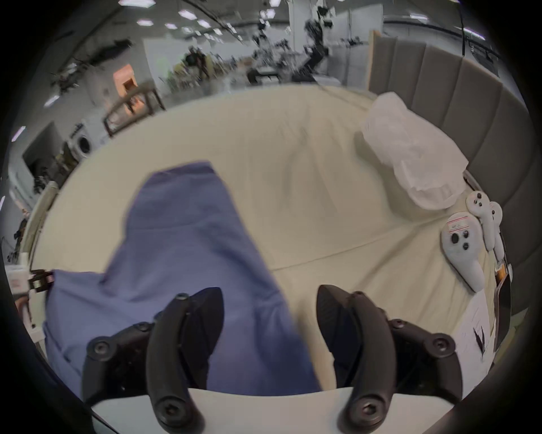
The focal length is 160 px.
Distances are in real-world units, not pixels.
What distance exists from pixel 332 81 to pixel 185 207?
248.9 cm

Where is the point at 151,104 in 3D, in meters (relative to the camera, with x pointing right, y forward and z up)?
(-1.077, 0.933, 1.020)

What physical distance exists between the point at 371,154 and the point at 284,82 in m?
3.557

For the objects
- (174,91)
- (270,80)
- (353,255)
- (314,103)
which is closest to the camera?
(353,255)

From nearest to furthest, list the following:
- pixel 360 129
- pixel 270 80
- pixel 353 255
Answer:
1. pixel 353 255
2. pixel 360 129
3. pixel 270 80

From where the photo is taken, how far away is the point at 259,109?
0.359 meters

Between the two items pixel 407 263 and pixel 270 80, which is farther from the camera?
pixel 270 80

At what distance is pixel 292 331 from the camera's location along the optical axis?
0.106m

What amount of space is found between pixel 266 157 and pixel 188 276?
0.191 meters

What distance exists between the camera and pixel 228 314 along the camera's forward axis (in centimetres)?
11.7

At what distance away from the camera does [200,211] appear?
177mm

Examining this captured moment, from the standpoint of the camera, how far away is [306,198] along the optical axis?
0.597 feet

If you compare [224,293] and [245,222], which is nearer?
[224,293]

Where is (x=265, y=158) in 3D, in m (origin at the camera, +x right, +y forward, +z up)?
(-0.009, 0.229, 0.087)

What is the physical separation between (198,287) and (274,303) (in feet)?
0.233

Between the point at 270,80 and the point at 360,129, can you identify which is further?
the point at 270,80

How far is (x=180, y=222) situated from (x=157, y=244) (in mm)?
40

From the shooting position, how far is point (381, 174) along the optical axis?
20.0cm

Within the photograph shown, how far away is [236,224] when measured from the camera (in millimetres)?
165

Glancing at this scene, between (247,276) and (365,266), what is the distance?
111mm

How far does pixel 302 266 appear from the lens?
139 millimetres

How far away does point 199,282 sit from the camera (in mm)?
133

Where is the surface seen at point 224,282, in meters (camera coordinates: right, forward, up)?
(-0.042, 0.133, -0.059)
